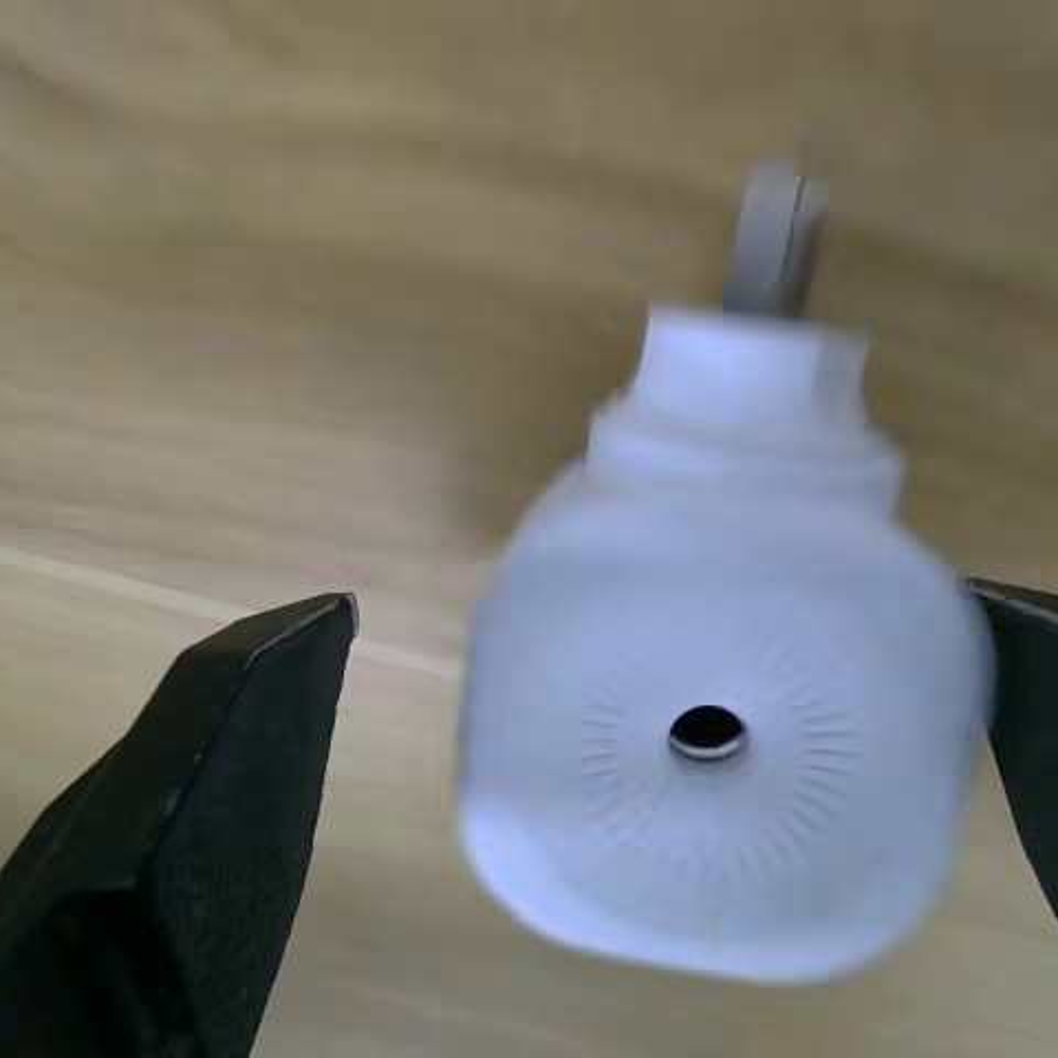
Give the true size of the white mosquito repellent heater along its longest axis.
6.8 centimetres.
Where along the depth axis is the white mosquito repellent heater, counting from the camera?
8.3 centimetres.
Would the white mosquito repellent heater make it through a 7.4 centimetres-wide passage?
Yes.
